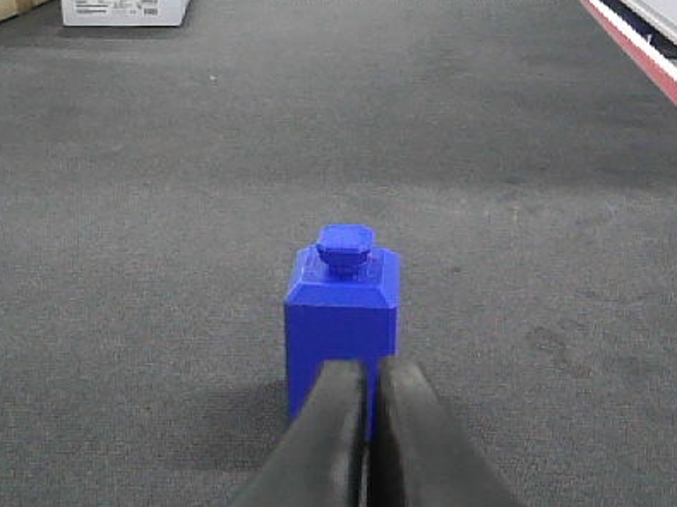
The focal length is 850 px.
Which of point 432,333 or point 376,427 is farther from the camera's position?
point 432,333

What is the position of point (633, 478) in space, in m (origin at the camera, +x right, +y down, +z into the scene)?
(0.121, 0.092, 0.349)

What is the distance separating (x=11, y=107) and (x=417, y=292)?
0.466 m

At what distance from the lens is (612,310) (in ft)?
1.522

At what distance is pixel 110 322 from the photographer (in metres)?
0.453

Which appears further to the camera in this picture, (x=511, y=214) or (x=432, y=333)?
(x=511, y=214)

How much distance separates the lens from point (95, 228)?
551mm

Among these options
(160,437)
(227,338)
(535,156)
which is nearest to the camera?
(160,437)

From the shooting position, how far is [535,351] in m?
0.429

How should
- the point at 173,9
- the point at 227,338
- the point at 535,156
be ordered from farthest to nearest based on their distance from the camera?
1. the point at 173,9
2. the point at 535,156
3. the point at 227,338

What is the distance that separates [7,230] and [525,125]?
1.412 feet

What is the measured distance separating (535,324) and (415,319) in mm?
64

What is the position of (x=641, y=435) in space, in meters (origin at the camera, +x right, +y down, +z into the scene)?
(0.133, 0.080, 0.373)

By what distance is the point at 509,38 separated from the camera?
101.3cm

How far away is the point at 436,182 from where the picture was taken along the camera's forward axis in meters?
0.625

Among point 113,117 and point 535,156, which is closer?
point 535,156

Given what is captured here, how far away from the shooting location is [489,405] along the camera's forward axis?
1.282 ft

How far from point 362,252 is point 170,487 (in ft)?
0.396

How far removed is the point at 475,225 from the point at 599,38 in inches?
22.15

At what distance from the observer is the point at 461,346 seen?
17.02 inches

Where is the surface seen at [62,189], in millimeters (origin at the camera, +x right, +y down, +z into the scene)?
(-193, -46, 605)

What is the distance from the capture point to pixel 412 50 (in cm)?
96.5

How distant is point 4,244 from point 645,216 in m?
0.415
